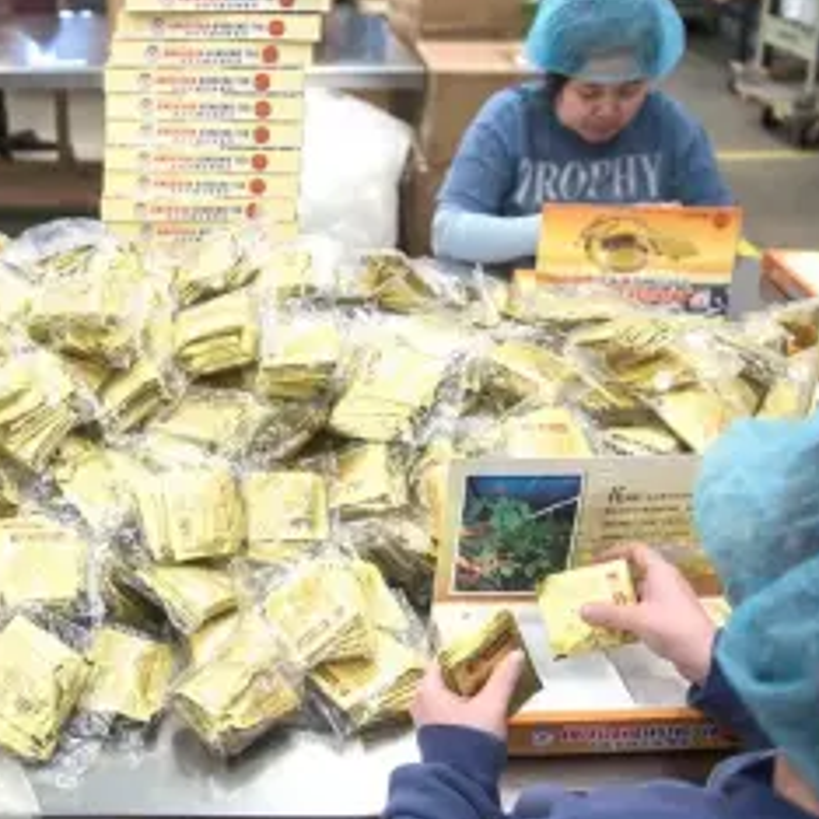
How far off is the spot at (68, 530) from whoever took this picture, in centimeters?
157.9 cm or so.
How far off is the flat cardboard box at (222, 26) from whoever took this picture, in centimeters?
210.4 cm or so.
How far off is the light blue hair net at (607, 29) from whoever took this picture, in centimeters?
228.4 cm or so.
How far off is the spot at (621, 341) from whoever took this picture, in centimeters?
176.3 cm or so.
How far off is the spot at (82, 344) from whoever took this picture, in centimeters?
170.8 cm or so.
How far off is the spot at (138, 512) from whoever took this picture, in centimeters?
157.8 cm or so.
